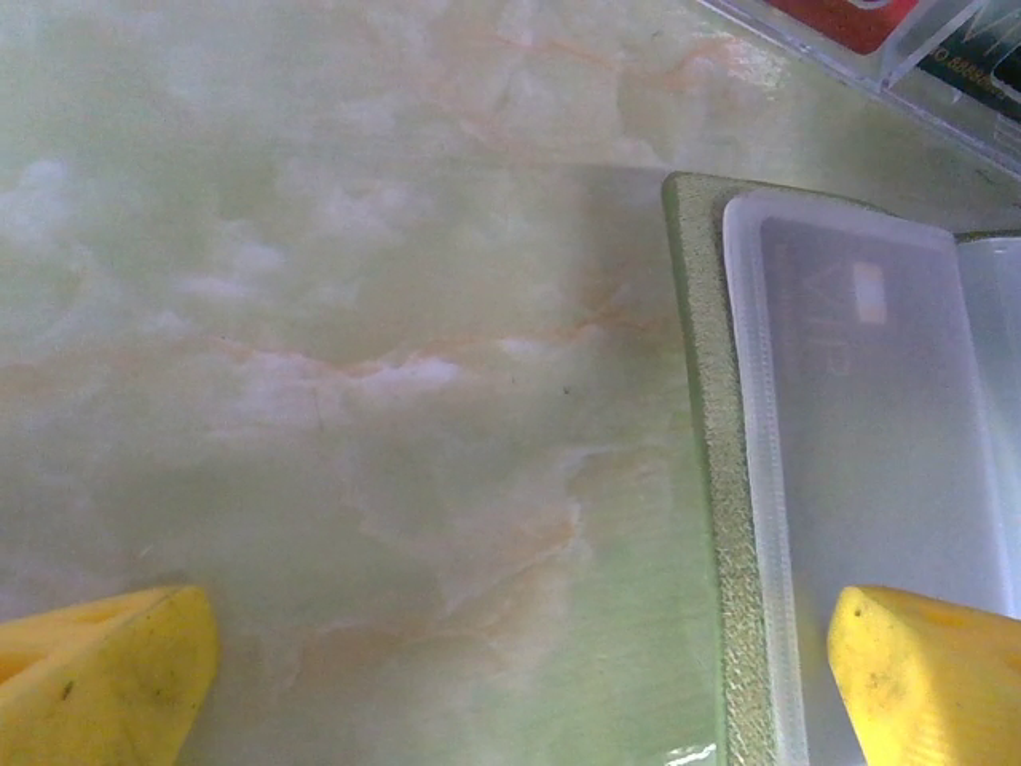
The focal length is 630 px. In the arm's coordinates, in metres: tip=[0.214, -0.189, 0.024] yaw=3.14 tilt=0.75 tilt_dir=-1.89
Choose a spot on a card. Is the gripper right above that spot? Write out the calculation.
Card: pixel (870, 399)
Spot straight below the gripper: (496, 570)
Offset right in the image ≈ 0.062 m
Offset up in the image ≈ 0.030 m
Image right, in the arm's axes = (cos(yaw), sin(yaw)) = (cos(3.14), sin(3.14)) = (-1.000, 0.002)
Image up, in the arm's axes = (-sin(yaw), cos(yaw)) = (-0.002, -1.000)
Move = offset right · image right + offset up · image up = 0.062 · (-1.000, 0.002) + 0.030 · (-0.002, -1.000) = (-0.062, -0.030) m
Target = tip + move = (0.214, -0.189) + (-0.062, -0.030) = (0.152, -0.219) m
Distance to move = √((-0.062)² + (-0.030)²) = 0.069 m
Lined up (within 0.02 m)? 0.069 ≥ 0.02, so no
